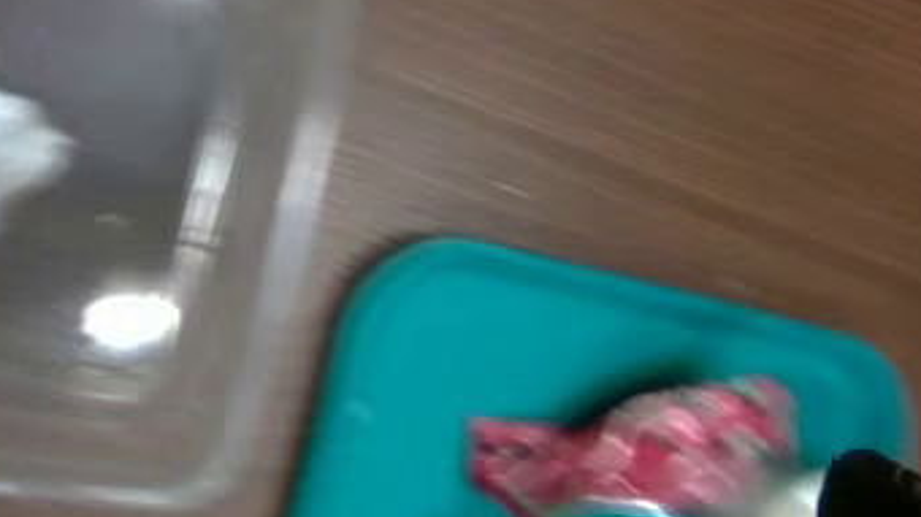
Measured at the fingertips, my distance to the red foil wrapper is 31.5 cm.
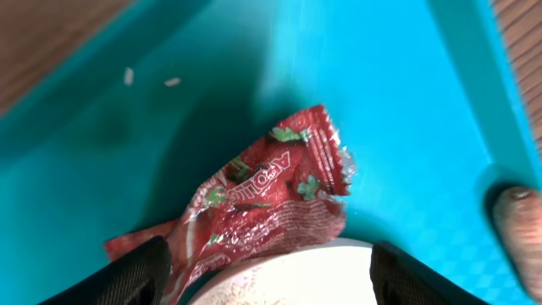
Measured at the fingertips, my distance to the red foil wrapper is 2.2 cm.
